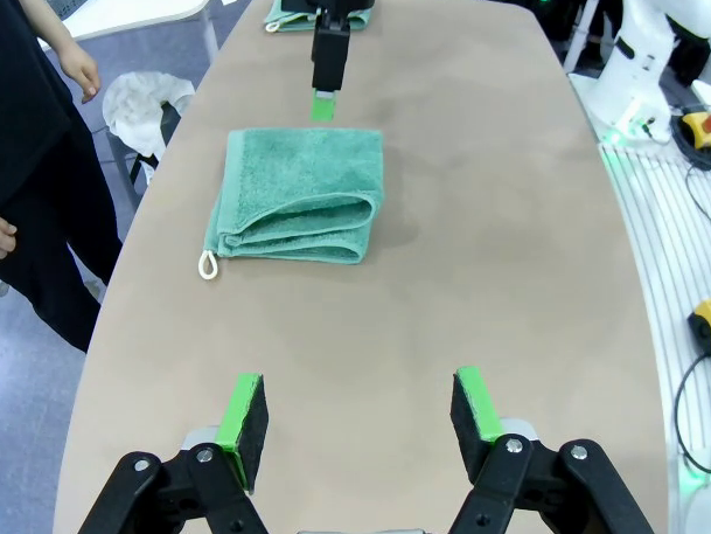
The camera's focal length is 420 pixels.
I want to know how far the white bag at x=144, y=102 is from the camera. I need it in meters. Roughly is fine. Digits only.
1.21
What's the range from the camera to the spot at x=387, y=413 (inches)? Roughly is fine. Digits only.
14
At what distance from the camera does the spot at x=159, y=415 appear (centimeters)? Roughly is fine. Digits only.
35
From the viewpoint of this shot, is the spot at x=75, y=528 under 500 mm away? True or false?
true
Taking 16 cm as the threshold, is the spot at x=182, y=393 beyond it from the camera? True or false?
true
